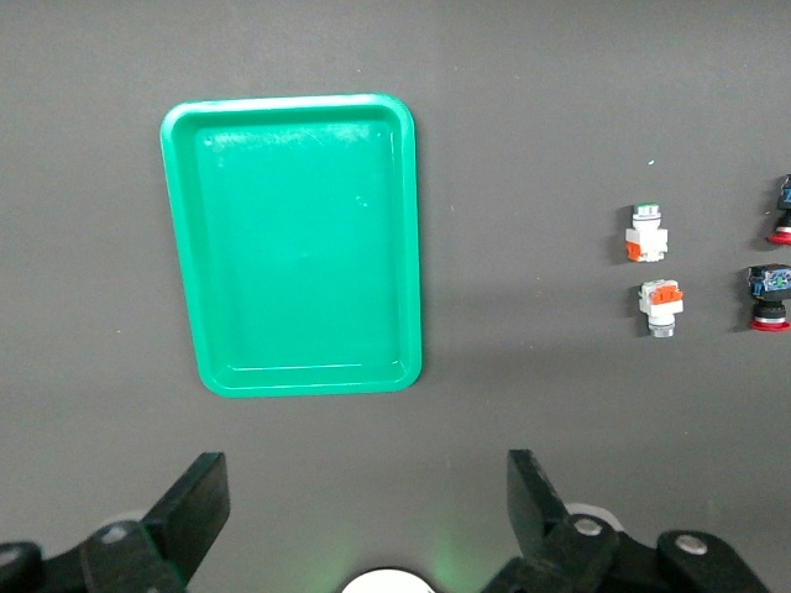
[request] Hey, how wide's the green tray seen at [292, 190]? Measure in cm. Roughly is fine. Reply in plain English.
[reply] The span of the green tray seen at [292, 190] from edge to edge is 26 centimetres.
